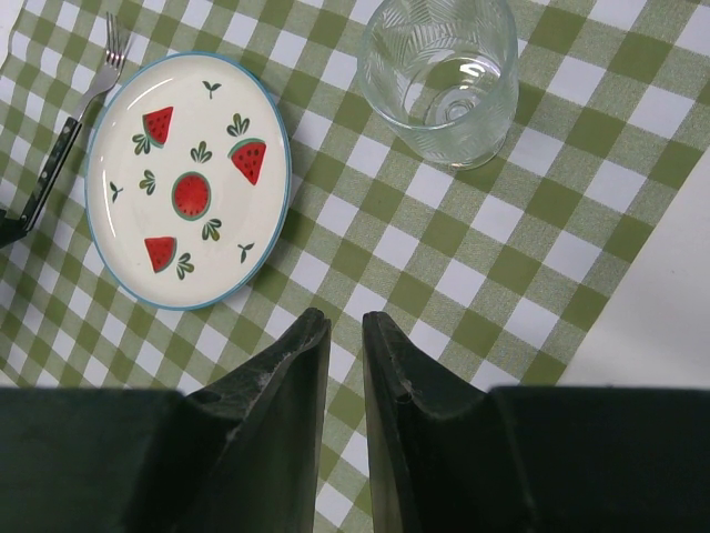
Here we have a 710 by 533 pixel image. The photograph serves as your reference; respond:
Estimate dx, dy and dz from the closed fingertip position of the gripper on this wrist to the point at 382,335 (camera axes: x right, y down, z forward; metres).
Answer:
(0.010, 0.000, -0.038)

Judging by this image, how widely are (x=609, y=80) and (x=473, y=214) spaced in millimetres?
111

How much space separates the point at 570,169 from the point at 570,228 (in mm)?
36

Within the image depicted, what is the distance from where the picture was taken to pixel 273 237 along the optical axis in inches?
12.38

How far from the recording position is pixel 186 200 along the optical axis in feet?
1.179

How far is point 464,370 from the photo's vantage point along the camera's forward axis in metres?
0.288

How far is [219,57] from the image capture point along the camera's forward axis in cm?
33.3

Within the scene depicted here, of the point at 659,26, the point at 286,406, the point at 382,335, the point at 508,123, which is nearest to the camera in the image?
the point at 286,406

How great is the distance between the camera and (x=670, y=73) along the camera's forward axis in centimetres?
24.7

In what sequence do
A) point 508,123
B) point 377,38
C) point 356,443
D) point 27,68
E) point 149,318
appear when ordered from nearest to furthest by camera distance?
point 377,38
point 508,123
point 356,443
point 149,318
point 27,68

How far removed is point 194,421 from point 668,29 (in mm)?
322

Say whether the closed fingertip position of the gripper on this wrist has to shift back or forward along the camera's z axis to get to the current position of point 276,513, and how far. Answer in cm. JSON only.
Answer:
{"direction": "back", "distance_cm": 8.2}

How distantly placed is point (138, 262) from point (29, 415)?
380 millimetres

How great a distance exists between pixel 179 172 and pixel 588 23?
1.026 ft

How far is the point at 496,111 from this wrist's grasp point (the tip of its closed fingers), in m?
0.116

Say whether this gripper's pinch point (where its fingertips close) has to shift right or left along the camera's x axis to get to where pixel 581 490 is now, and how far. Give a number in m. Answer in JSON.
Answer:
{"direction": "right", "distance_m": 0.018}

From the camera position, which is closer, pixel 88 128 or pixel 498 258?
pixel 498 258

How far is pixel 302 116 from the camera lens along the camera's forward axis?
32.9cm

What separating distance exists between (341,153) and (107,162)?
0.725 ft

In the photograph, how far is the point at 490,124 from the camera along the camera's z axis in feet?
0.657

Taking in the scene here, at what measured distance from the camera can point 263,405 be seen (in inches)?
2.60

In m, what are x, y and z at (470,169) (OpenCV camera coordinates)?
(0.078, -0.061, 0.286)

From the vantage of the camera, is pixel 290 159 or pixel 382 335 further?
pixel 290 159

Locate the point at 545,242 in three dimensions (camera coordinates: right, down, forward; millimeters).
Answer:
(120, -13, 270)

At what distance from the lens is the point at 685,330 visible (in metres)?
0.245

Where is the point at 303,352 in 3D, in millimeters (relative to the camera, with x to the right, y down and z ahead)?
(-11, 20, 99)
